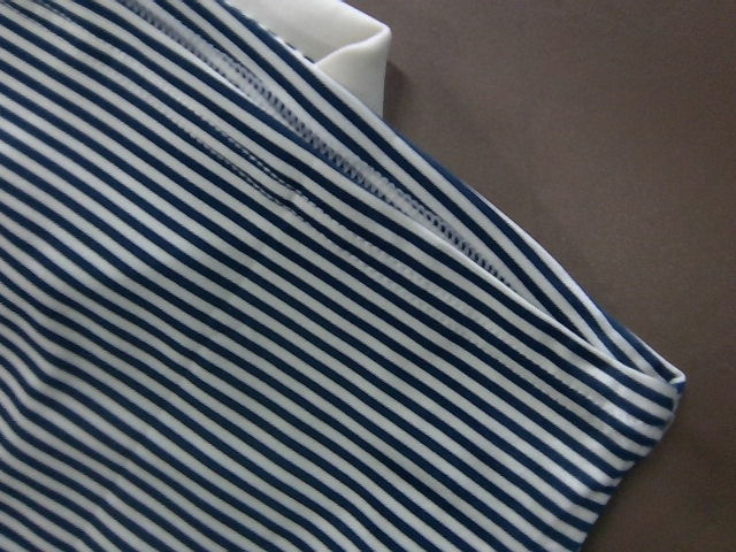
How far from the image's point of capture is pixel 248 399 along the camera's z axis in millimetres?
165

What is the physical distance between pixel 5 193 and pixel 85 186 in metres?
0.025

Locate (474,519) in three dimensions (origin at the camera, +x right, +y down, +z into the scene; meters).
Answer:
(0.031, 0.073, 0.159)

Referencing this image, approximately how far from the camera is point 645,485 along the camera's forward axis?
0.164 m

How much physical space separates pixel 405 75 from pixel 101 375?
0.135 m

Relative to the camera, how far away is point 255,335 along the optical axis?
0.165 metres

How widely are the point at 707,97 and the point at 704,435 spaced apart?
10.4cm

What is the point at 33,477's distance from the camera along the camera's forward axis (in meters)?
0.168

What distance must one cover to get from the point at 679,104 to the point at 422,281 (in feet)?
0.317

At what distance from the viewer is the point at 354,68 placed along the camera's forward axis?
15.1 centimetres

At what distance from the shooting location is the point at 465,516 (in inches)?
6.29

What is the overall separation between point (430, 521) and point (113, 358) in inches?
4.34

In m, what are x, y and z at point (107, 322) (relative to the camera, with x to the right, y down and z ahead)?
(-0.081, 0.015, 0.165)

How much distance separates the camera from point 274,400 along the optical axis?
0.540ft

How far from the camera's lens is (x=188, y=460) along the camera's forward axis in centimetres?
16.5

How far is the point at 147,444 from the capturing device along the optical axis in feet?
0.547

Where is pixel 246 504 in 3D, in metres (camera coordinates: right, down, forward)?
(-0.038, 0.071, 0.165)

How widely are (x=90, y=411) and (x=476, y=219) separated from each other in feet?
0.442
